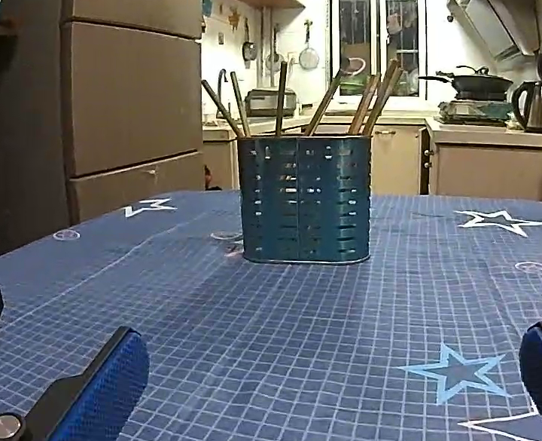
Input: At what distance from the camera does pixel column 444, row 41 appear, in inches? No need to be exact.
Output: It's 125 in away.
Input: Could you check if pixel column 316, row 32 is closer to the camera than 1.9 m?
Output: nope
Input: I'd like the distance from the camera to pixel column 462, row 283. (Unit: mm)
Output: The camera is 425 mm from pixel column 462, row 283.
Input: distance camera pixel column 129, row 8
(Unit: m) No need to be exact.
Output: I'd estimate 1.03 m.
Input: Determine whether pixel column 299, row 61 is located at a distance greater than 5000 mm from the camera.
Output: nope
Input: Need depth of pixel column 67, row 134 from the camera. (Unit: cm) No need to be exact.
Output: Somewhere near 95 cm.
